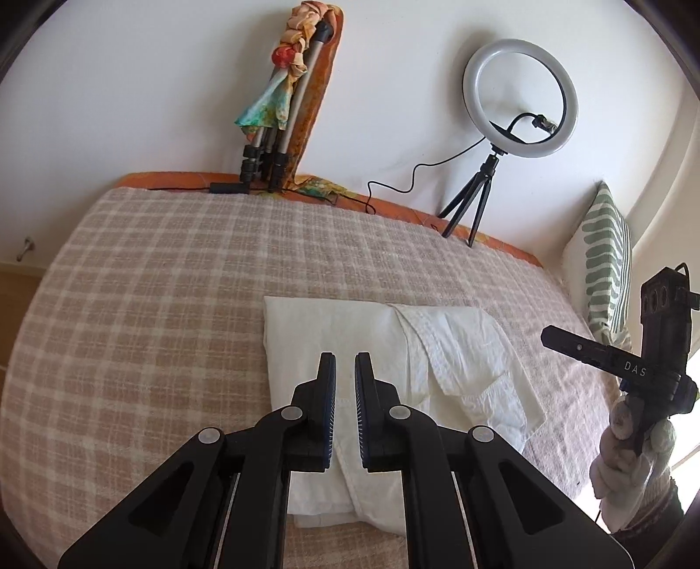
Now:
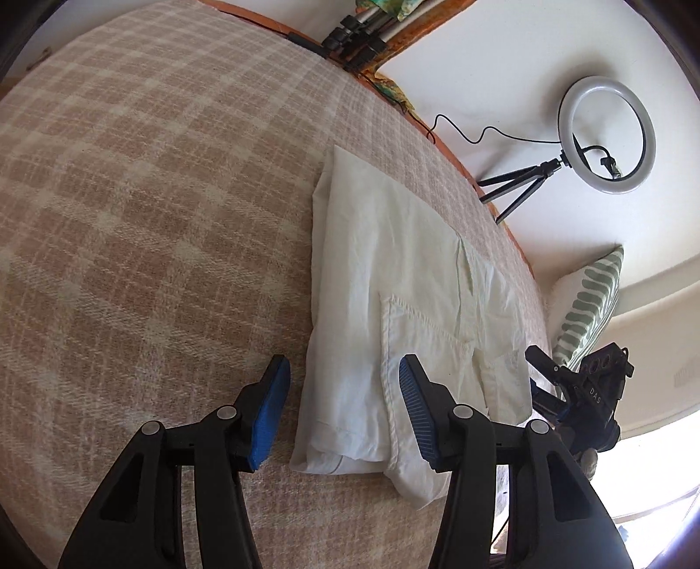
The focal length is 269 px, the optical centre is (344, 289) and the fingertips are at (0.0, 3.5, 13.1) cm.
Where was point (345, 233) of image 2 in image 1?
[276, 375]
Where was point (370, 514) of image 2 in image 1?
[379, 552]
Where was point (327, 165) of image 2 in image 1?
[265, 314]
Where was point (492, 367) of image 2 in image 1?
[477, 403]
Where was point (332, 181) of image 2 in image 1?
[267, 330]
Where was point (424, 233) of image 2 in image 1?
[356, 330]
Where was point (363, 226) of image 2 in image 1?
[291, 357]
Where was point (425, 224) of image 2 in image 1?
[354, 321]
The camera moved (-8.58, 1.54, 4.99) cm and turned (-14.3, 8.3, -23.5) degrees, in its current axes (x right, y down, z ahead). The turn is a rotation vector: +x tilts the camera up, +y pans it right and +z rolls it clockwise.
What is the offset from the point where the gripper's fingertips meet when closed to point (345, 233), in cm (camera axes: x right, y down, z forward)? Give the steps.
Same point in image 1: (276, 375)
Lens distortion: small
Corrected for the turn = (276, 375) rotated by (14.3, -8.3, 23.5) degrees = (220, 267)
Parallax in x = 220 − 345 = -125 px
Pixels from centre = 220 − 344 = -124 px
Depth = (focal length × move right − pixels from centre × move ahead) / parallax = (269 × (-8.58) − (-124) × 4.99) / (-125) = (-2308.02 − (-618.76)) / (-125) = -1689.26 / (-125) = 13.5 cm
Right of the camera = (x − centre x) × depth / focal length = (345 − 344) × 13.5 / 269 = 0.1 cm
Down from the camera = (y − centre y) × depth / focal length = (233 − 289) × 13.5 / 269 = -2.8 cm
Offset = (right, down, depth) − fingertips = (0.1, -2.8, 13.5) − (0.0, 3.5, 13.1) = (0.1, -6.3, 0.4) cm
Between the fingers? no
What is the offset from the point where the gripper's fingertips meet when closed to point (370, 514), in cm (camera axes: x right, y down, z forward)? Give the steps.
Same point in image 1: (379, 552)
Lens distortion: too large to triangulate
Depth by eye ≈ 12.1 cm
Right of the camera ≈ 1.6 cm
Down from the camera ≈ 13.9 cm
Offset = (right, down, depth) − fingertips = (1.6, 13.9, 12.1) − (0.0, 3.5, 13.1) = (1.6, 10.4, -1.0) cm
Between the fingers? no
